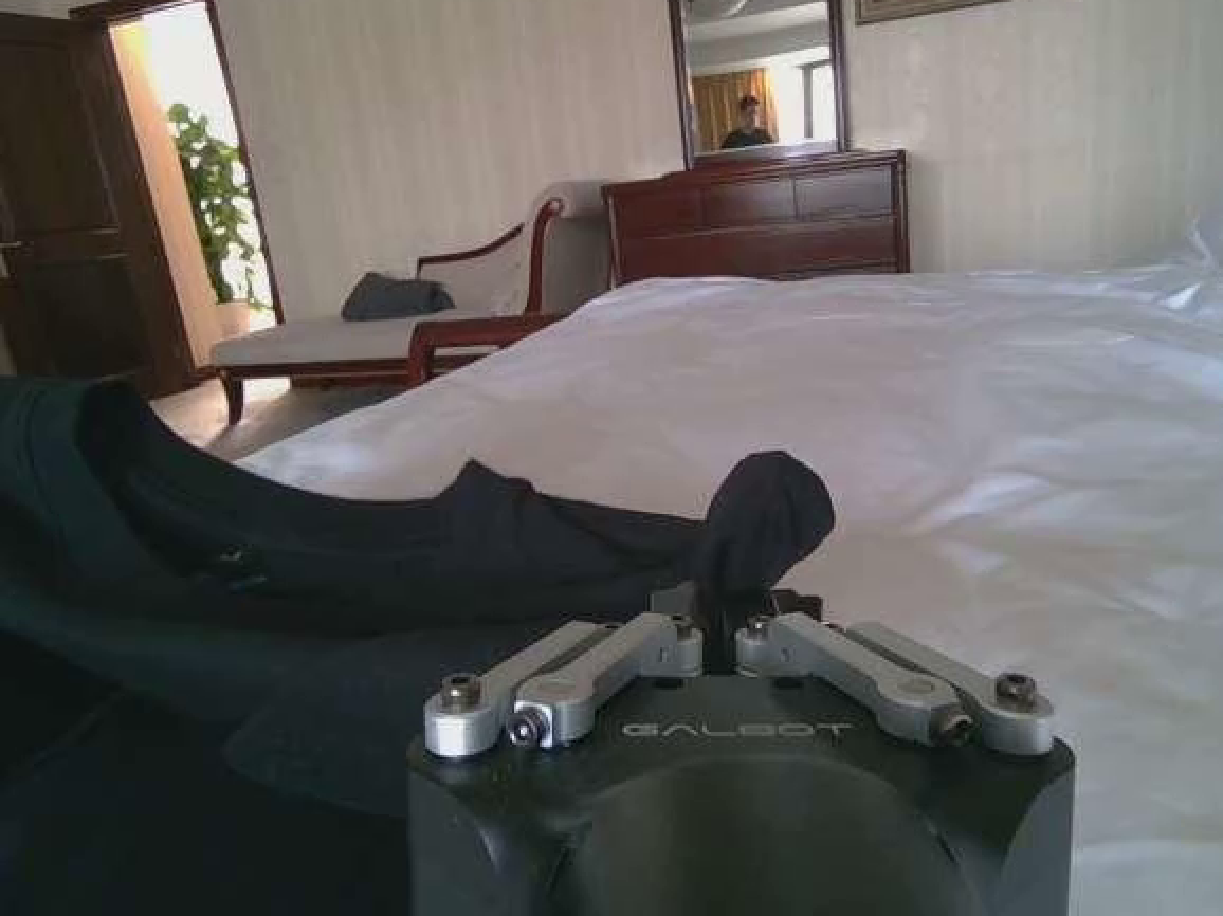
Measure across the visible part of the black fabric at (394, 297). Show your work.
Actual size ≈ 46.3 cm
Edges: (348, 297), (449, 297)
Apparent size = 449 - 348 = 101 px
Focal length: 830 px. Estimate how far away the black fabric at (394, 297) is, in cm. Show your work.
Distance = focal length * actual size / apparent size = 830 * 46.3 / 101 = 380.5 cm
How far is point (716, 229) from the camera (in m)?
3.180
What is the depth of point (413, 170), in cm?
398.1
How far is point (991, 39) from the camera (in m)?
3.146
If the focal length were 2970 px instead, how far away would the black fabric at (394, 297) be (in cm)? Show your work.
Distance = focal length * actual size / apparent size = 2970 * 46.3 / 101 = 1361.5 cm
